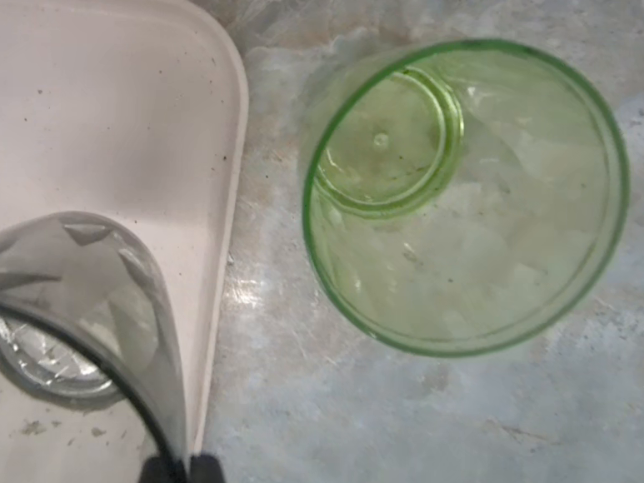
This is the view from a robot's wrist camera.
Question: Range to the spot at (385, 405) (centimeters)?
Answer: That's 26.0 centimeters.

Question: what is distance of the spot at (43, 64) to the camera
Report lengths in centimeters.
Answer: Approximately 18.6 centimeters.

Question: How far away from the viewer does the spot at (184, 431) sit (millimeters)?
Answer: Close to 104 millimeters.

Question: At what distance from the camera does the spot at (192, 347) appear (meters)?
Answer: It's about 0.233 meters away.

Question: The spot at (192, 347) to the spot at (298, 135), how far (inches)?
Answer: roughly 3.7 inches

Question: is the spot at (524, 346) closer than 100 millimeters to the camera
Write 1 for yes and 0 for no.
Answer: 0

